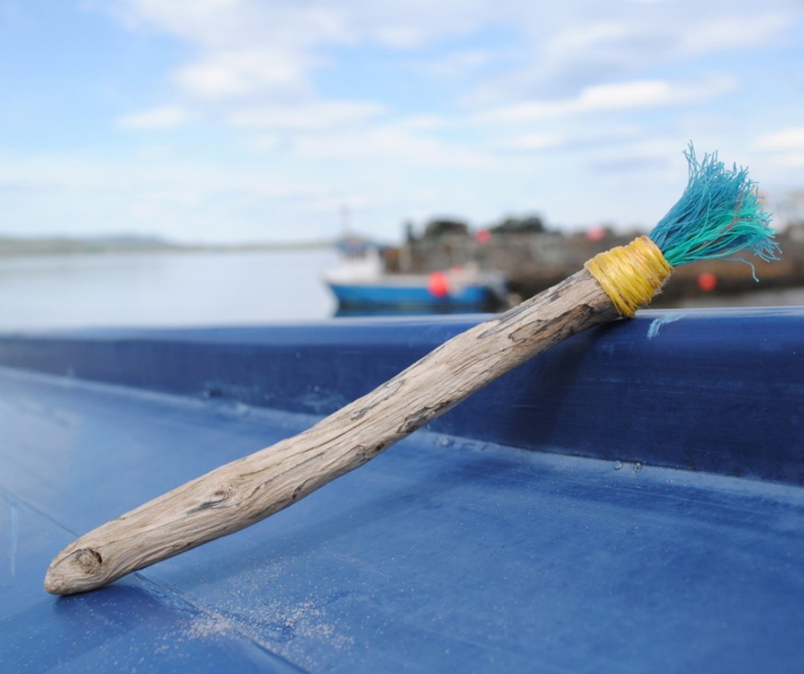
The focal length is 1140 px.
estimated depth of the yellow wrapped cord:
383 millimeters
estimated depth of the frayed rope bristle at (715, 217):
386 millimeters
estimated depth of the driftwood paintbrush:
387 millimeters
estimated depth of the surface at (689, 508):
366 millimeters
